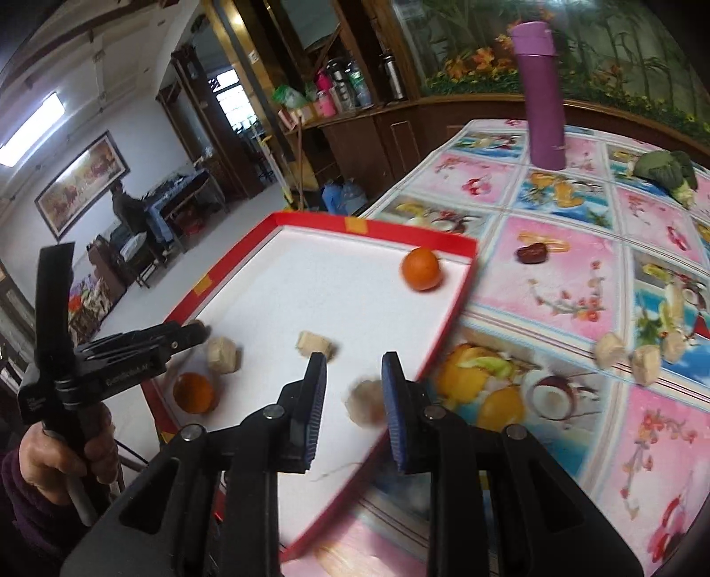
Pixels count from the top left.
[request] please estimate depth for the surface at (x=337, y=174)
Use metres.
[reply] About 2.122 m
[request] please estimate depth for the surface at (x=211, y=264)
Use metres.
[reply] About 2.407 m
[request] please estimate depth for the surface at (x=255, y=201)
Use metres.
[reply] About 3.289 m
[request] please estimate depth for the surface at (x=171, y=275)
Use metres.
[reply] About 2.650 m
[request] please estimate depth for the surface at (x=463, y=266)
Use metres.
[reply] About 0.219 m
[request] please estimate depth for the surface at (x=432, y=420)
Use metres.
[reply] About 0.068 m
